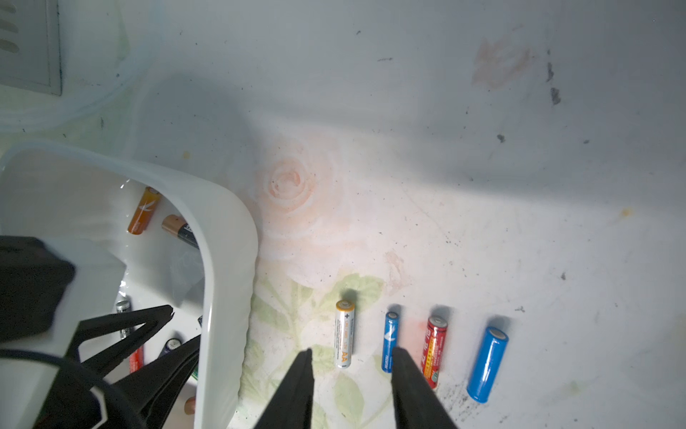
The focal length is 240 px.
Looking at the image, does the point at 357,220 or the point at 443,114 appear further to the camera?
the point at 357,220

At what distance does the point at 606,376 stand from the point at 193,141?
13.30 inches

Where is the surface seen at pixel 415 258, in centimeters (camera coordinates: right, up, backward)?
(5.1, -2.6, -17.3)

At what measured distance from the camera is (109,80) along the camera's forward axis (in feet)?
0.657

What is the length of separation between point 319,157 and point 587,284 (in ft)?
0.628

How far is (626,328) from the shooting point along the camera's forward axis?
15.3 centimetres

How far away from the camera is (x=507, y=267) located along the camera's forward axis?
16.1cm

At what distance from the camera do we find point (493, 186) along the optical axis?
0.154 meters

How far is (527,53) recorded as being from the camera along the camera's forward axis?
13.7 centimetres

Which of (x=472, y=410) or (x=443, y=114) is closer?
(x=443, y=114)

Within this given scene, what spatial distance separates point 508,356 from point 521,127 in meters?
0.146

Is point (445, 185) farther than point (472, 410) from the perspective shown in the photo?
No

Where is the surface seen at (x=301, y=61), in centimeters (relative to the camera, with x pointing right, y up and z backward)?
(-3.0, 10.1, -16.4)

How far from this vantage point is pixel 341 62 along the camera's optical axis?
0.522 ft

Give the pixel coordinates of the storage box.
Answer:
[226, 267]

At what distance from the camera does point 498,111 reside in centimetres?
14.5

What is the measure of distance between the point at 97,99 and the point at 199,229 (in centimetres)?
18.7

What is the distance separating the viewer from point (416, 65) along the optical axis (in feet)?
0.492
